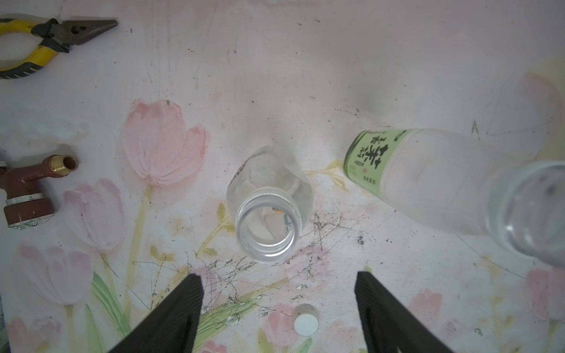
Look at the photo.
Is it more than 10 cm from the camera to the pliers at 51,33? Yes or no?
yes
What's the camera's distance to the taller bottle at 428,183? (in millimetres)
117 mm or so.
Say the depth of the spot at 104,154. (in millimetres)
264 mm, roughly.
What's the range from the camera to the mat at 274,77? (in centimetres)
25.2 cm from the camera.
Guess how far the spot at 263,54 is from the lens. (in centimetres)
Depth: 24.7 cm.
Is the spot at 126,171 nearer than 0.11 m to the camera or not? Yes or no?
no
